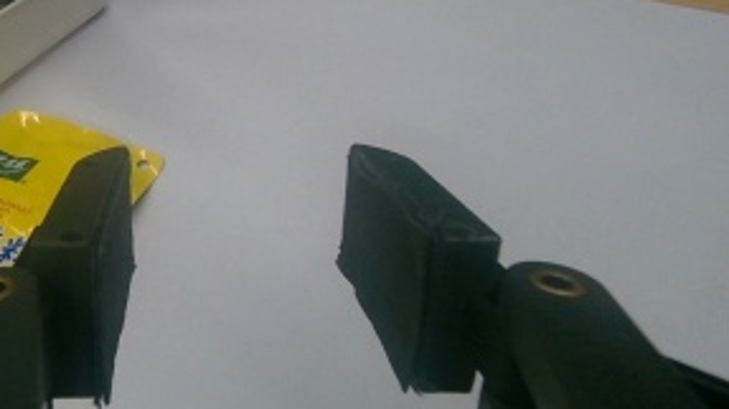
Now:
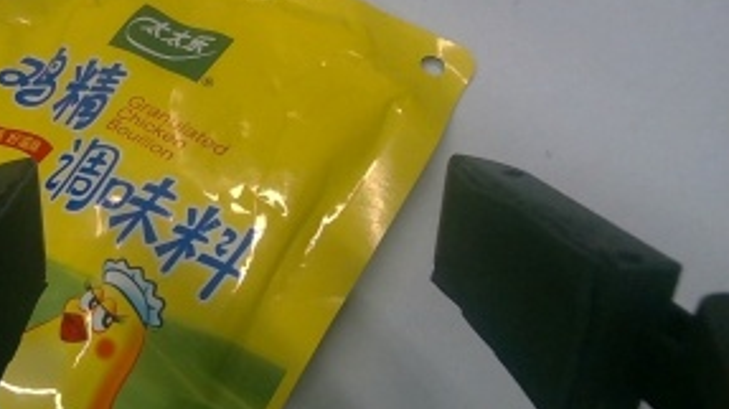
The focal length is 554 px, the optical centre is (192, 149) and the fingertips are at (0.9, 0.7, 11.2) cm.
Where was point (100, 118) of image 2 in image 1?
out of view
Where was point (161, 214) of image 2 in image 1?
out of view
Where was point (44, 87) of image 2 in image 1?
out of view
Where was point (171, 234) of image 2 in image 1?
out of view
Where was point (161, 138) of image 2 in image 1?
out of view
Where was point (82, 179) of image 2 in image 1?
out of view
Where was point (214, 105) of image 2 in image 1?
[26, 192]
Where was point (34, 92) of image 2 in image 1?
out of view
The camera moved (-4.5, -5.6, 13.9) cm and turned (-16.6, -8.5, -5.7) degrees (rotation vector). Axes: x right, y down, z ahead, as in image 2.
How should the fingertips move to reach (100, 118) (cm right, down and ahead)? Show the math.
Same point in image 1: out of view, so can't triangulate
Depth by eye ≈ 14.9 cm
Right of the camera = (x - centre x) * depth / focal length = (100 - 192) * 14.9 / 554 = -2.5 cm
Down from the camera = (y - centre y) * depth / focal length = (118 - 149) * 14.9 / 554 = -0.8 cm
Offset = (right, down, depth) - fingertips = (-2.5, -0.8, 14.9) - (0.9, 0.7, 11.2) = (-3.4, -1.5, 3.7) cm
If I closed now, would that point be between the fingertips? no
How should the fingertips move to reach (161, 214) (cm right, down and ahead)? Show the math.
Same point in image 1: out of view, so can't triangulate
Depth by eye ≈ 13.0 cm
Right of the camera = (x - centre x) * depth / focal length = (161 - 192) * 13.0 / 554 = -0.7 cm
Down from the camera = (y - centre y) * depth / focal length = (214 - 149) * 13.0 / 554 = 1.5 cm
Offset = (right, down, depth) - fingertips = (-0.7, 1.5, 13.0) - (0.9, 0.7, 11.2) = (-1.6, 0.8, 1.8) cm
If I closed now, would that point be between the fingertips? maybe
